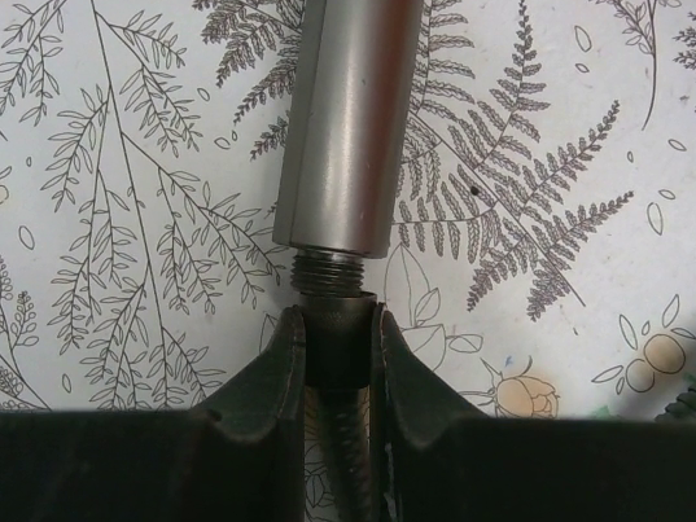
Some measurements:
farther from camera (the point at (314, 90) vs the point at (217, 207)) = the point at (217, 207)
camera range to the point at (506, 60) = 157 mm
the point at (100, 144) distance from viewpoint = 159 mm
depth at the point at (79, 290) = 157 mm
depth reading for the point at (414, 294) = 155 mm
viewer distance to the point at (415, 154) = 156 mm
